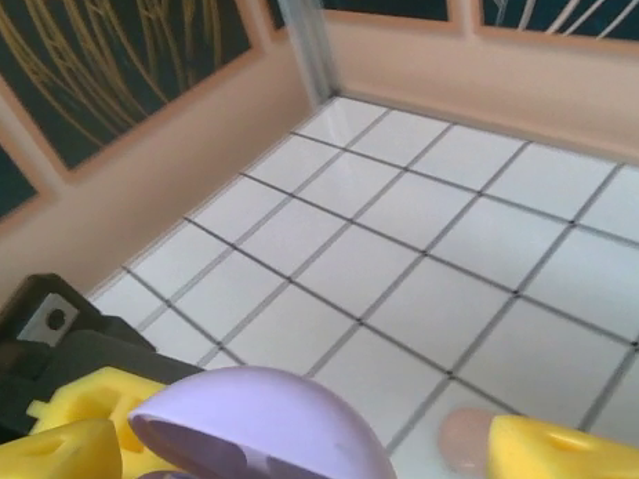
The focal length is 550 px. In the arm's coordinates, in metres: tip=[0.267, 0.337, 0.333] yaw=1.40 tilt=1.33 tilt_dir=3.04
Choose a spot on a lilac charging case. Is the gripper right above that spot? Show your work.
Lilac charging case: pixel (265, 442)
Going straight down, the gripper lands at: (304, 448)
Gap right in the picture ≈ -0.002 m
Gap up in the picture ≈ -0.005 m
Picture right, in the arm's axes = (cos(yaw), sin(yaw)) = (cos(1.40), sin(1.40)) = (0.170, 0.985)
Picture up, in the arm's axes = (-sin(yaw), cos(yaw)) = (-0.985, 0.170)
Move = gap right · picture right + gap up · picture up = -0.002 · (0.170, 0.985) + (-0.005) · (-0.985, 0.170) = (0.005, -0.003) m
New position = tip + move = (0.267, 0.337) + (0.005, -0.003) = (0.272, 0.334) m
Length of the move = √(0.005² + (-0.003)²) = 0.006 m
Lined up (within 0.02 m)? 0.006 < 0.02, so yes
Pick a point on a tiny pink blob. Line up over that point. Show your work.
Tiny pink blob: pixel (467, 439)
Going straight down, the gripper lands at: (304, 448)
Gap right in the picture ≈ 0.038 m
Gap up in the picture ≈ 0.156 m
Picture right, in the arm's axes = (cos(yaw), sin(yaw)) = (cos(1.40), sin(1.40)) = (0.170, 0.985)
Picture up, in the arm's axes = (-sin(yaw), cos(yaw)) = (-0.985, 0.170)
Move = gap right · picture right + gap up · picture up = 0.038 · (0.170, 0.985) + 0.156 · (-0.985, 0.170) = (-0.147, 0.064) m
New position = tip + move = (0.267, 0.337) + (-0.147, 0.064) = (0.120, 0.401) m
Length of the move = √((-0.147)² + 0.064²) = 0.160 m
Lined up already (within 0.02 m)? 0.160 ≥ 0.02, so no
